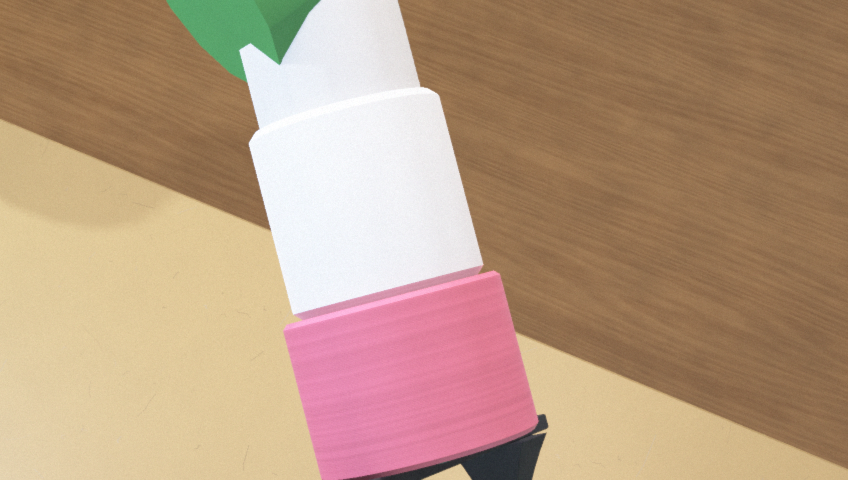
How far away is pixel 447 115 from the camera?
1813 mm

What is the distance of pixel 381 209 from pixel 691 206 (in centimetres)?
123.9

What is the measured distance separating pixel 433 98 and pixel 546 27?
1.305 m

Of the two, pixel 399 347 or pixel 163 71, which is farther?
pixel 163 71

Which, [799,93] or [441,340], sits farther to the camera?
[799,93]

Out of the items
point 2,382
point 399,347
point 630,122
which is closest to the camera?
point 399,347

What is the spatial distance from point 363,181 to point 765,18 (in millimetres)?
1407

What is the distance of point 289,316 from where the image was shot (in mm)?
1012

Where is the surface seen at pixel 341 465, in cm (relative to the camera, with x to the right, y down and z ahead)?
(-2.9, 8.0, 57.3)

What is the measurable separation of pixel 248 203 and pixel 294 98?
3.884 ft

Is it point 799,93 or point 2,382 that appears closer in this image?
point 2,382

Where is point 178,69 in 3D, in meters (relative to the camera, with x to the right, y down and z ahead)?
(-0.277, -0.193, 1.831)

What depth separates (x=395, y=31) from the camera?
59.0cm

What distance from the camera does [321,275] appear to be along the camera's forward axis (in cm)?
57.3

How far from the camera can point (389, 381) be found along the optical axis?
56.0 cm

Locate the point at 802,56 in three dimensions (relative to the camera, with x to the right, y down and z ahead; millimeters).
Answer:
(436, -211, 1866)

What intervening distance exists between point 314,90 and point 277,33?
0.024 m

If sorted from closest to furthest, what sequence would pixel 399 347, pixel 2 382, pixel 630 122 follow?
1. pixel 399 347
2. pixel 2 382
3. pixel 630 122

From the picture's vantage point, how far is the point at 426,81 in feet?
6.015

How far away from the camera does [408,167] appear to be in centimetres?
57.2

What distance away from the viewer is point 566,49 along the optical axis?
1.860 m

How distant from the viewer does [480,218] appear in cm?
175.2
